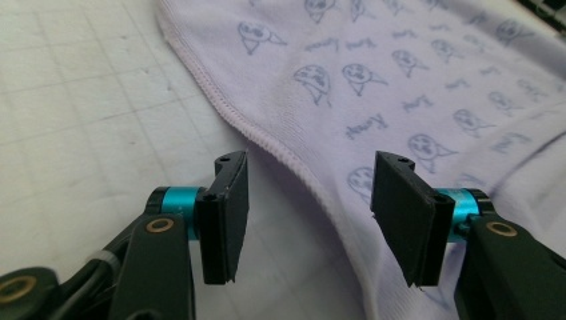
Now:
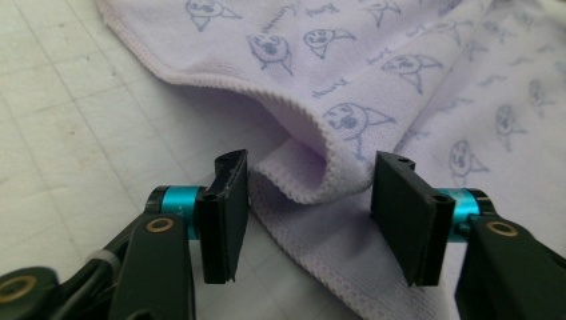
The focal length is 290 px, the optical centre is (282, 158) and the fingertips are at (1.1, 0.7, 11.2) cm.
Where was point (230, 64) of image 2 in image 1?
[275, 90]
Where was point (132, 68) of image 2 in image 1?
[187, 84]
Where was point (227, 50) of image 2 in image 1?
[273, 75]
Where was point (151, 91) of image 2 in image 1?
[203, 108]
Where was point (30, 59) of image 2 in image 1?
[96, 68]
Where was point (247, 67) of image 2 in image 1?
[290, 93]
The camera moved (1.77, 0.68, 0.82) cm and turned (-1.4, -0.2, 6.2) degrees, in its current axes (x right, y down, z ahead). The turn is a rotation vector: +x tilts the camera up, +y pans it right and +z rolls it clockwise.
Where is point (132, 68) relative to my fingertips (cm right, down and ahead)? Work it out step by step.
Same point in image 1: (187, 84)
Lens distortion: small
With the camera's turn undone = (187, 84) rotated by (1.4, 0.2, -6.2) degrees = (180, 87)
Parallax in x = 180 - 132 = 48 px
Pixels from centre = 180 - 282 = -102 px
Depth = (focal length * move right - pixels from centre * move ahead) / parallax = (290 * 1.77 - (-102) * 0.82) / 48 = (513.3 - (-83.64)) / 48 = 596.94 / 48 = 12.4 cm
Right of the camera = (x - centre x) * depth / focal length = (132 - 282) * 12.4 / 290 = -6.4 cm
Down from the camera = (y - centre y) * depth / focal length = (68 - 158) * 12.4 / 290 = -3.8 cm
Offset = (right, down, depth) - fingertips = (-6.4, -3.8, 12.4) - (1.1, 0.7, 11.2) = (-7.5, -4.5, 1.2) cm
Would the fingertips close on that exact spot? no
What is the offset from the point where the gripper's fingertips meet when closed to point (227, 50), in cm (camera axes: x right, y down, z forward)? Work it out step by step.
Same point in image 1: (273, 75)
Lens distortion: small
With the camera's turn undone = (273, 75) rotated by (1.4, 0.2, -6.2) degrees = (265, 69)
Parallax in x = 265 - 227 = 38 px
Pixels from centre = 265 - 282 = -17 px
Depth = (focal length * move right - pixels from centre * move ahead) / parallax = (290 * 1.77 - (-17) * 0.82) / 38 = (513.3 - (-13.94)) / 38 = 527.24 / 38 = 13.9 cm
Right of the camera = (x - centre x) * depth / focal length = (227 - 282) * 13.9 / 290 = -2.6 cm
Down from the camera = (y - centre y) * depth / focal length = (50 - 158) * 13.9 / 290 = -5.2 cm
Offset = (right, down, depth) - fingertips = (-2.6, -5.2, 13.9) - (1.1, 0.7, 11.2) = (-3.7, -5.9, 2.7) cm
Would the fingertips close on that exact spot? no
